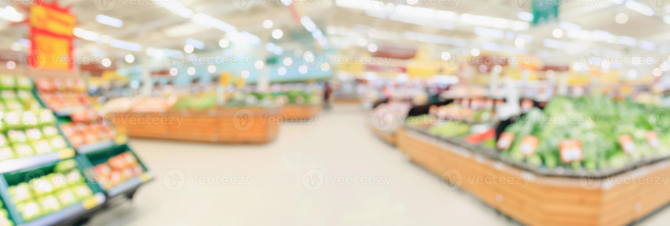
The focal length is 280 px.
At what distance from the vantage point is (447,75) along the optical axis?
728 inches

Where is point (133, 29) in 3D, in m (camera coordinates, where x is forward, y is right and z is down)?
(11.59, -8.30, -3.42)

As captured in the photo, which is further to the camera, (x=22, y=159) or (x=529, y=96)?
(x=529, y=96)

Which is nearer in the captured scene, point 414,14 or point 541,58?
point 414,14

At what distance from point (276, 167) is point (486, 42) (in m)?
17.0

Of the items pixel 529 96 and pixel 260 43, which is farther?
pixel 260 43

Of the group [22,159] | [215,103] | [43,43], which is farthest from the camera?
[215,103]

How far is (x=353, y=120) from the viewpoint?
10.4 m

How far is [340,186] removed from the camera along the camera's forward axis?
3.34 meters

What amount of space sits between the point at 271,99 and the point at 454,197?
797cm

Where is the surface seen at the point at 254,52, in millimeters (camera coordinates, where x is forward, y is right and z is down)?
(16469, -4721, -3549)

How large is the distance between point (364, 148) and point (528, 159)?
3308mm

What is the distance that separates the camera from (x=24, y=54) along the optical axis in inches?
112

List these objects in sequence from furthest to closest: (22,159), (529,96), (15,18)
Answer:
(15,18) → (529,96) → (22,159)

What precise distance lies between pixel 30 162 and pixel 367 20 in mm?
11188

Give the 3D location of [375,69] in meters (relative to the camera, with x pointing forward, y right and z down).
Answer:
(16.78, 2.41, -2.57)

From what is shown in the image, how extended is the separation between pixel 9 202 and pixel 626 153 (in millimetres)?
4663

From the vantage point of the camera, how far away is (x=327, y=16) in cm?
1047

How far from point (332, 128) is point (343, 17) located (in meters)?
5.47

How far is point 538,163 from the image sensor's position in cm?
229

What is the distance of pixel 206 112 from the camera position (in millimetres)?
5988

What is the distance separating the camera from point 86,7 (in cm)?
907

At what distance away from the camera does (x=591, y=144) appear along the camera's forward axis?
7.72ft
